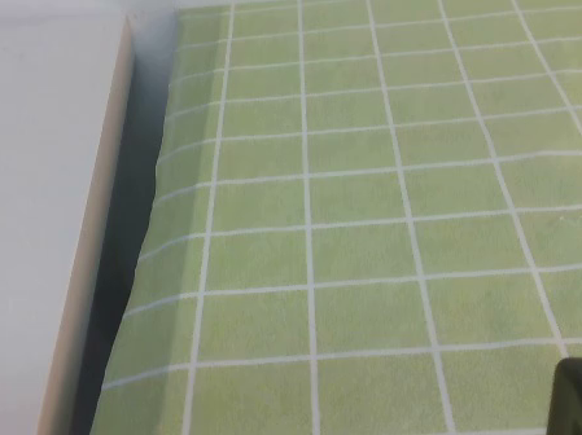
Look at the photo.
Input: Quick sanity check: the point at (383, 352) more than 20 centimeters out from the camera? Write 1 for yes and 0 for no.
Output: 1
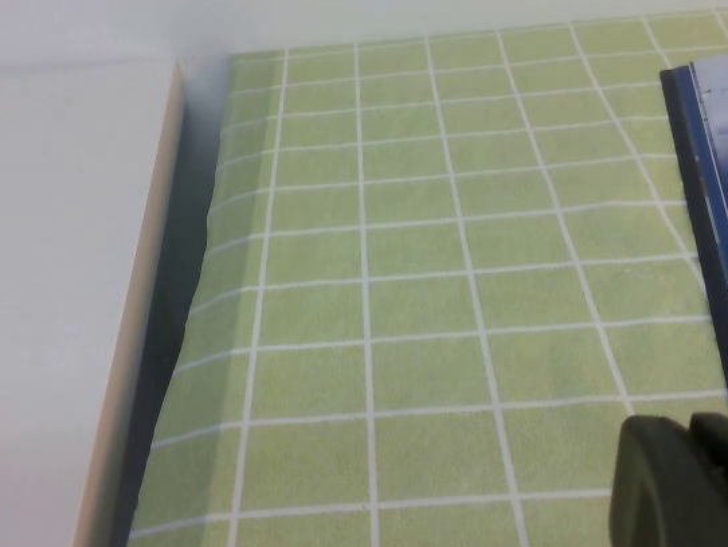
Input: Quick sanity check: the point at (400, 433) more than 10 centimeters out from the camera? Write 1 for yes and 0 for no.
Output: 1
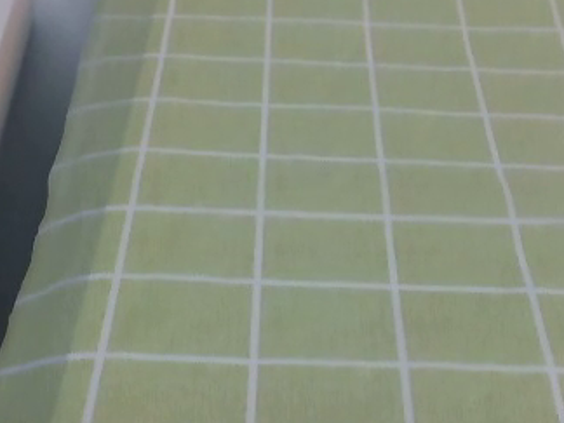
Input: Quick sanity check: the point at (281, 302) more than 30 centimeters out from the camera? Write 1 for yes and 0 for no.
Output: 1
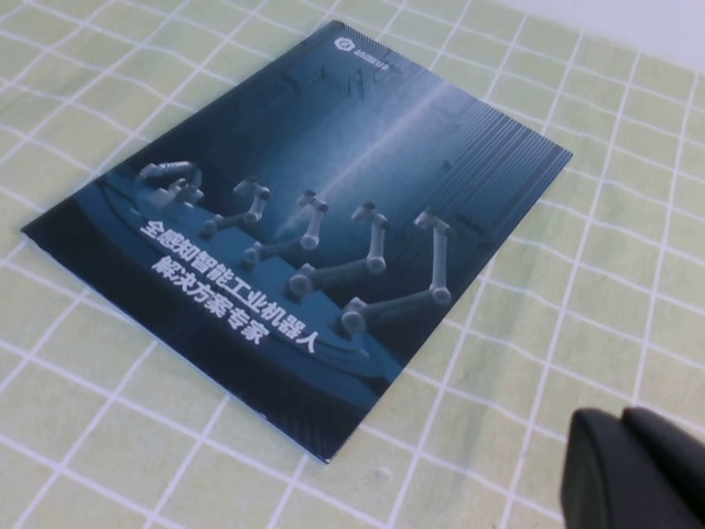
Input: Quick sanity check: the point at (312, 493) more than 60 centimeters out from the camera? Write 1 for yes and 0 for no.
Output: 0
